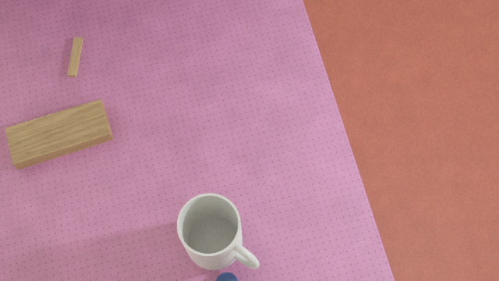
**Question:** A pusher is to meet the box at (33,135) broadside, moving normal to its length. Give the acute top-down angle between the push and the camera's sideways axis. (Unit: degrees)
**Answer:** 72

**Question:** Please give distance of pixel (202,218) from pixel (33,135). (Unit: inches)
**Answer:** 10.9

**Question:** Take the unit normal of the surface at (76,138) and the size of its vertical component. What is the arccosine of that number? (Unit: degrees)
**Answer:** 0

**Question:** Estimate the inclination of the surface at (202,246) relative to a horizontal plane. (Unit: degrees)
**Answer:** 0

